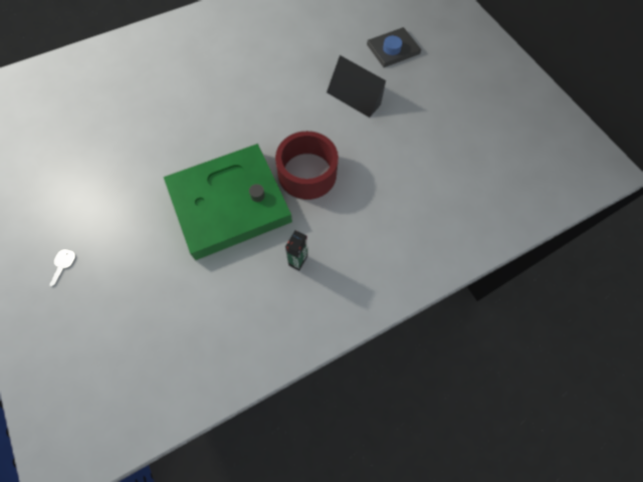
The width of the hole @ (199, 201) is 0.015 m.
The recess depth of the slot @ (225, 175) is 0.005 m.
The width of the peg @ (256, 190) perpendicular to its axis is 0.021 m.
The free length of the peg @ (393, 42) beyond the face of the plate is 0.014 m.
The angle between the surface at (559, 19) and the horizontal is 90°.
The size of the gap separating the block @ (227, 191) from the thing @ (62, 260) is 0.155 m.
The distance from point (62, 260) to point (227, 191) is 0.253 m.
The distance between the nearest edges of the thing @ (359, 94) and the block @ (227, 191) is 0.168 m.
